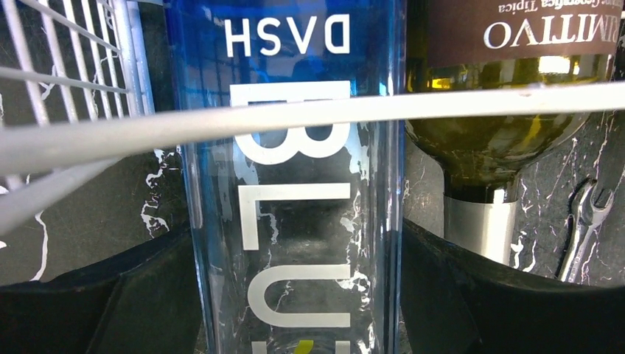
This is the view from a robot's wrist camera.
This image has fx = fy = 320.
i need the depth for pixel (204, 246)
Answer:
About 3.5 in
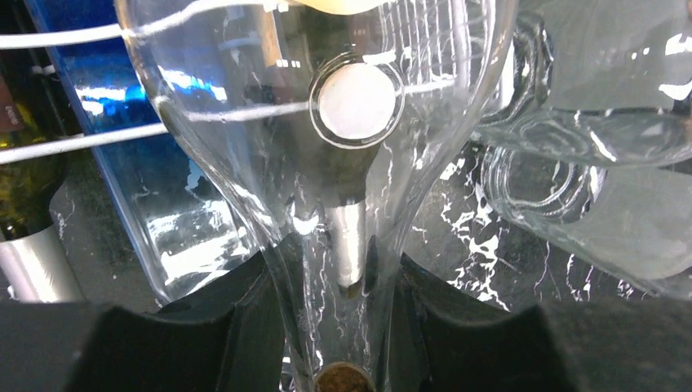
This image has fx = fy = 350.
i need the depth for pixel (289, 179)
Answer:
About 3.8 in
